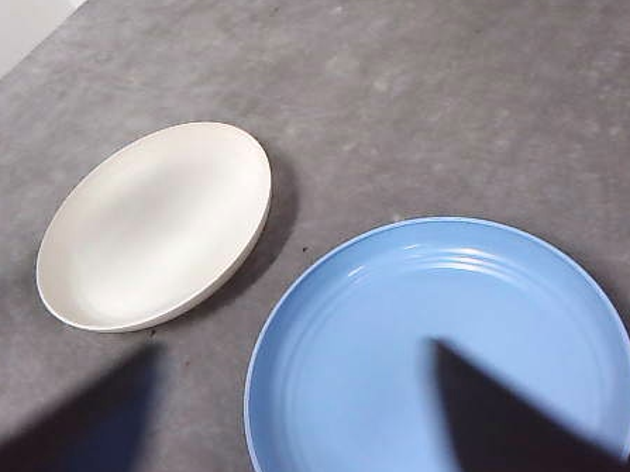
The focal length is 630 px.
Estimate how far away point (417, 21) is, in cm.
55.7
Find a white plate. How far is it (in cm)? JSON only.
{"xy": [157, 228], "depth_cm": 51.0}
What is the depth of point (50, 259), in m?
0.50
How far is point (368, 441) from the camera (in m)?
0.34
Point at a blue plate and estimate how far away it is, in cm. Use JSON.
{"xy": [347, 440], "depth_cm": 34.3}
